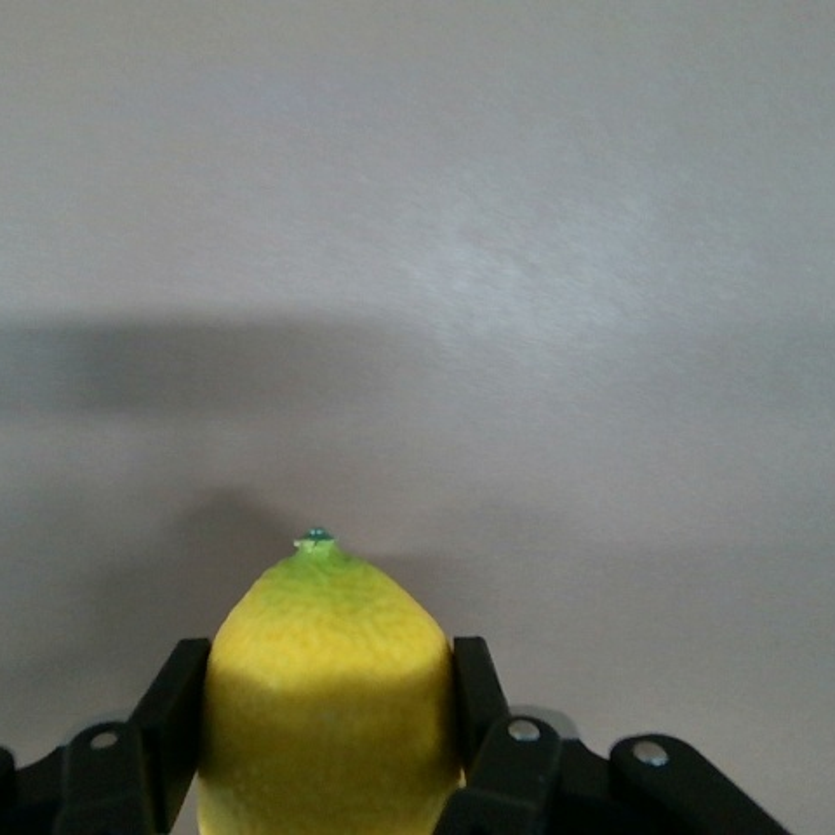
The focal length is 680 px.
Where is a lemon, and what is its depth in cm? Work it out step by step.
Position in the image: (327, 705)
Opposite edges: (206, 681), (451, 681)
Size in pixels = 451 - 206 = 245 px
True size ≈ 5.3 cm
Depth = focal length × true size / size in pixels = 680 × 5.3 / 245 = 14.7 cm
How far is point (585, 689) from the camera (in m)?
0.230
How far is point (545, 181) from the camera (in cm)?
20.5
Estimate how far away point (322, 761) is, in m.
0.134
